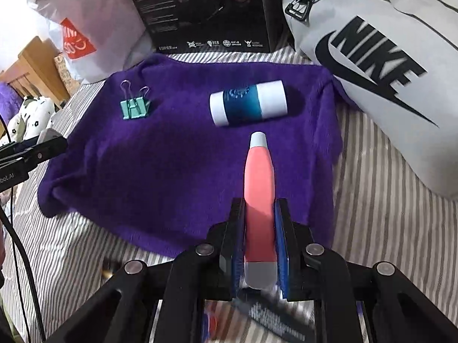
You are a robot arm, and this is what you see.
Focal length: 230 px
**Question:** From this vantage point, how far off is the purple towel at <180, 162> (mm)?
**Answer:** approx. 232 mm

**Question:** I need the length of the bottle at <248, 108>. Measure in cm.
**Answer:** approx. 8 cm

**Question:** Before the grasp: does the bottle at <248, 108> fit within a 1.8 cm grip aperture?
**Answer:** no

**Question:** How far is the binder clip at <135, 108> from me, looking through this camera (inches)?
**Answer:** approx. 11 in

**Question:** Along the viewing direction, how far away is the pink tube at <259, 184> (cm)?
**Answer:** approx. 12 cm

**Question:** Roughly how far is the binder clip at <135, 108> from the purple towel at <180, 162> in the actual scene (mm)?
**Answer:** approx. 115 mm

